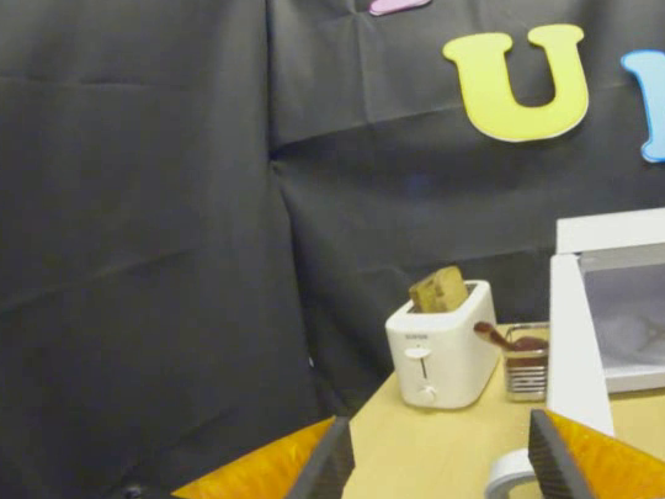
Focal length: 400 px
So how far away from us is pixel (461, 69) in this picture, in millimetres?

815 mm

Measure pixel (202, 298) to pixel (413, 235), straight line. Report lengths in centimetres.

50.7 cm

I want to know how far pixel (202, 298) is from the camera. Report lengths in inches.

31.9 in

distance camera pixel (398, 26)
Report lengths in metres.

0.884 m

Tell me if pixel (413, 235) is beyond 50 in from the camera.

No

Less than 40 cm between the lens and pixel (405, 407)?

No

